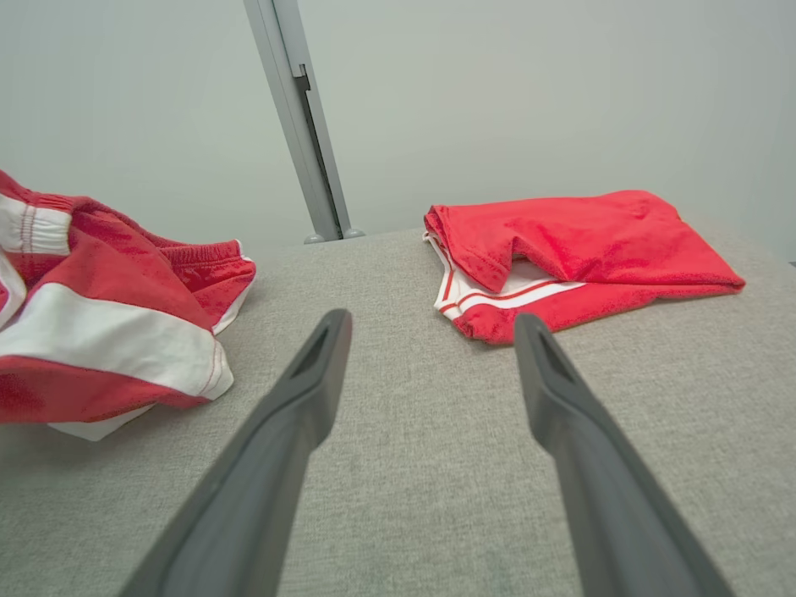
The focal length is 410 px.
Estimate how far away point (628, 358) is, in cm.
23.8
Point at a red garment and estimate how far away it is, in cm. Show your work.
Position in the image: (572, 259)
Edge pixels: (444, 276), (717, 255)
Apparent span = √((717 − 444)² + (276 − 255)²) = 274 px
Real span ≈ 19.8 cm
Depth = focal length × real span / apparent span = 410 × 19.8 / 274 = 29.6 cm
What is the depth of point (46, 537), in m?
0.18
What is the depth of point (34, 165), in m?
0.62
